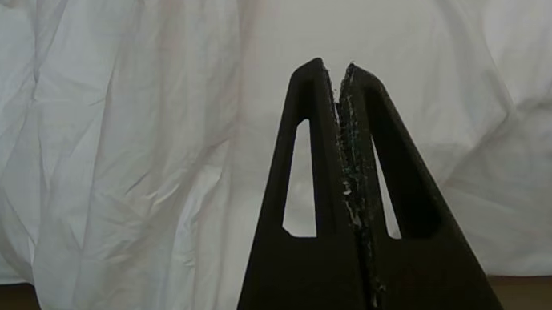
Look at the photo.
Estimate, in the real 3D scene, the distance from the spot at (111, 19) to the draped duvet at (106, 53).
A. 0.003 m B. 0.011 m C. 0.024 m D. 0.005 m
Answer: C
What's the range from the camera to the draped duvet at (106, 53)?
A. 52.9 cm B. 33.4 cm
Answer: B
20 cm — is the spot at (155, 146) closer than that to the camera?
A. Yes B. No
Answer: B
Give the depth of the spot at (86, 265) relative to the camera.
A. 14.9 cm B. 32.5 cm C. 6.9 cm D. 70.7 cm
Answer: B
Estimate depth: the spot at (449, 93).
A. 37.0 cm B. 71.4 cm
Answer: A
